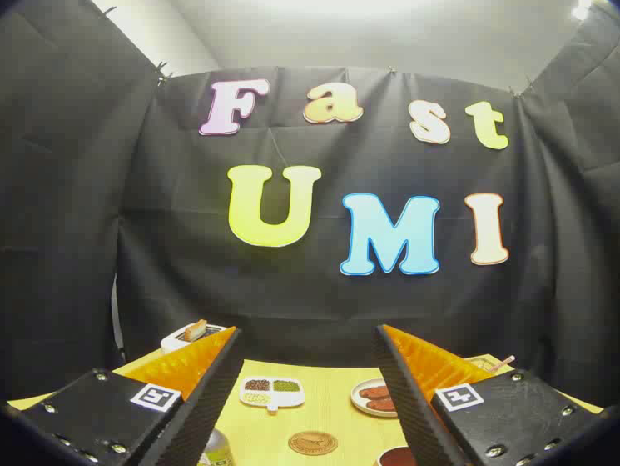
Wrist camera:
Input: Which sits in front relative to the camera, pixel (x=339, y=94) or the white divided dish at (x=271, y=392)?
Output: The white divided dish at (x=271, y=392).
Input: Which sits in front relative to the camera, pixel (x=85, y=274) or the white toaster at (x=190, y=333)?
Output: The white toaster at (x=190, y=333).
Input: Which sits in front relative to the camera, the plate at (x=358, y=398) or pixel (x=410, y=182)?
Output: The plate at (x=358, y=398).
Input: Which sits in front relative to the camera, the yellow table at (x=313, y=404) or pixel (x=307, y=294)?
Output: The yellow table at (x=313, y=404).
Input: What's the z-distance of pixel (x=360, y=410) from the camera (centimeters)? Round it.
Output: About 49 centimeters.
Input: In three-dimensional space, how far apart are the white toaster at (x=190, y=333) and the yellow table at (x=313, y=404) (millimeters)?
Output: About 349 millimeters.
